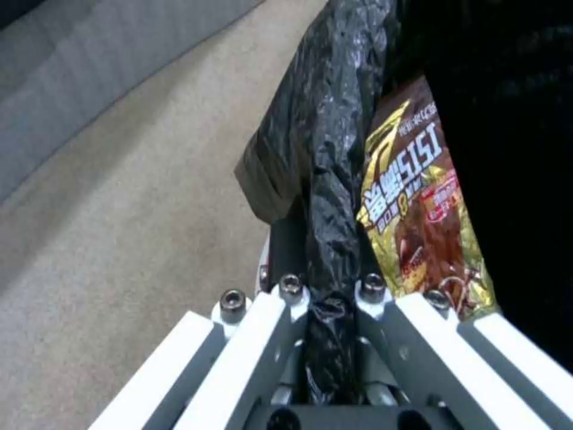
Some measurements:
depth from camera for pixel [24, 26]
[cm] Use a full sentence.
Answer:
In camera coordinates, pixel [24, 26] has a depth of 38.5 cm.
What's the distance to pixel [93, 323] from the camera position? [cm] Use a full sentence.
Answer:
Measured from the camera, pixel [93, 323] is 38.8 cm away.
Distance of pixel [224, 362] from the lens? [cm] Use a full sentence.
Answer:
The distance between the lens and pixel [224, 362] is 7.0 cm.
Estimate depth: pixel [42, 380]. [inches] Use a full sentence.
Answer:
The camera is separated from pixel [42, 380] by 14.0 in.
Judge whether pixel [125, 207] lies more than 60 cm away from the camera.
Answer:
no
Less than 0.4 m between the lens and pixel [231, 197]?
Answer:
no
